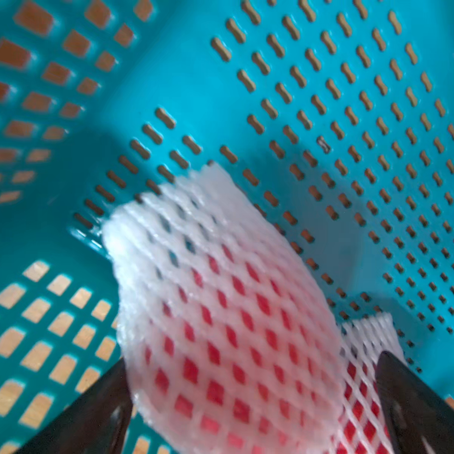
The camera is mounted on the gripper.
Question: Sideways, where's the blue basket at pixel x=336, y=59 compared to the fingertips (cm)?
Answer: right by 3.5

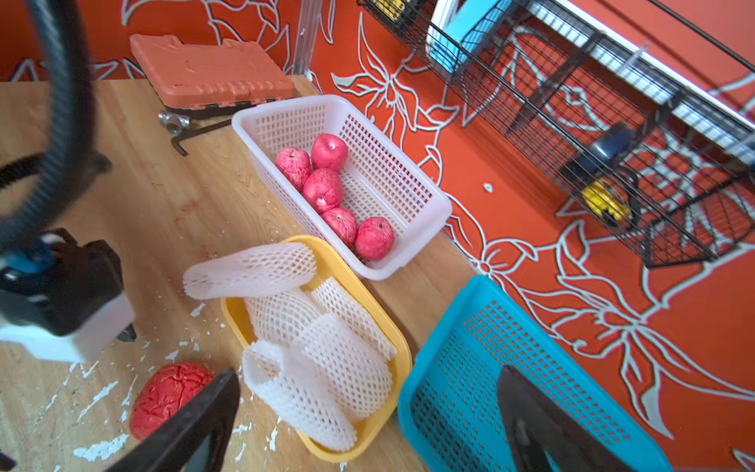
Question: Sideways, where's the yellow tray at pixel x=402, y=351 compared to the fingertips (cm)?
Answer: right by 4.3

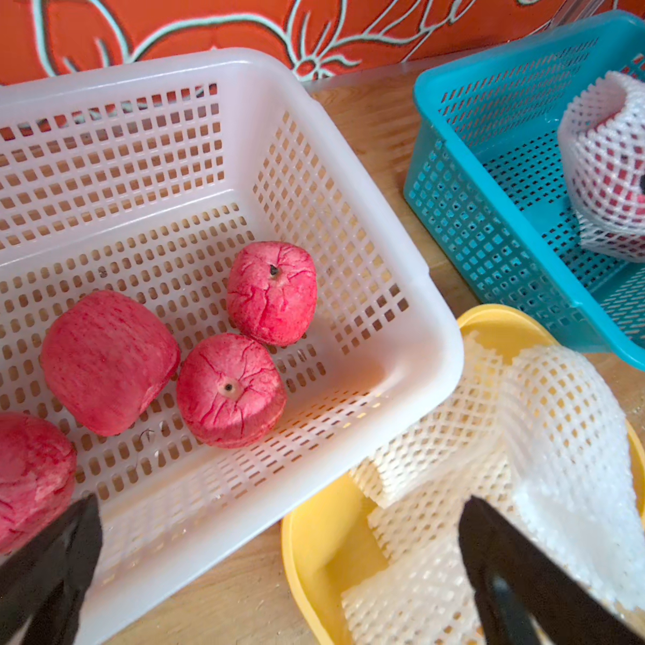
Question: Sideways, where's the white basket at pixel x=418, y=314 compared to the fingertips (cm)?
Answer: right by 8.3

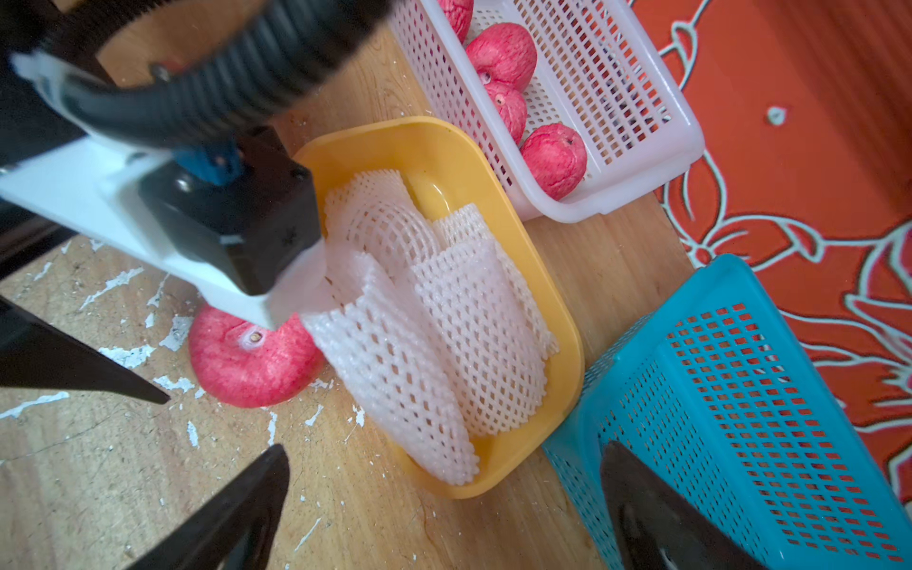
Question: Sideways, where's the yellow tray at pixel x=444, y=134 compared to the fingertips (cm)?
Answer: left by 0.4

